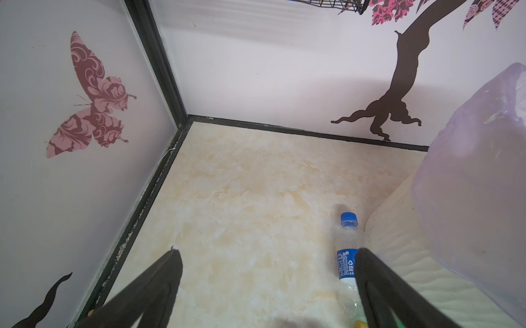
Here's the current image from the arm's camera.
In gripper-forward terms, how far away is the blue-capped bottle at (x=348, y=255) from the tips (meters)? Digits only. 0.145
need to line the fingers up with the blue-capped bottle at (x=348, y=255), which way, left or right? right
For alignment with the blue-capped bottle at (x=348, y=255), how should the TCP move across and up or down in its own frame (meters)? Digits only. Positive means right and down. (0.143, 0.195)
